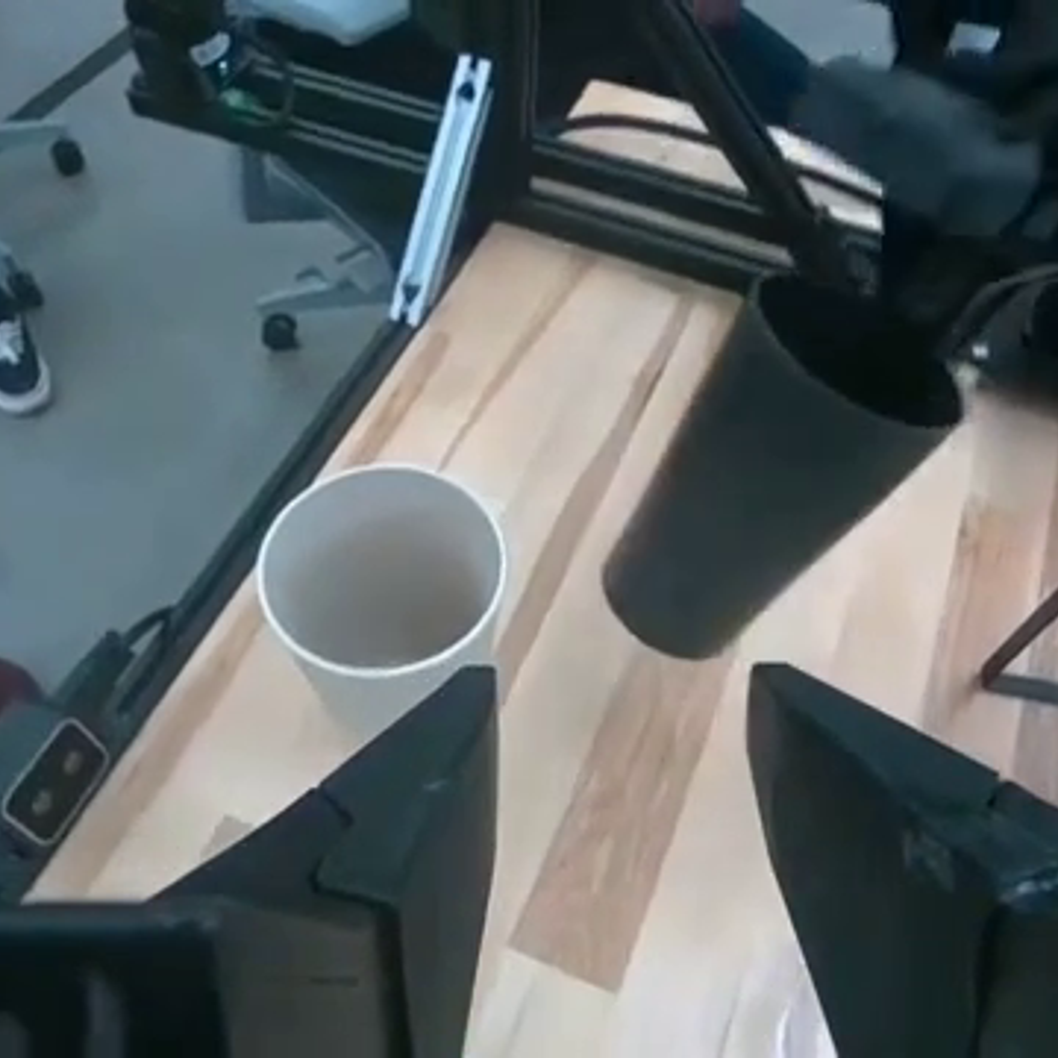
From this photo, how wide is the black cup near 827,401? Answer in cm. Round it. 6
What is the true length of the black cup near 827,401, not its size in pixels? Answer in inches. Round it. 6
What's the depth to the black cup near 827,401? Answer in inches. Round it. 10
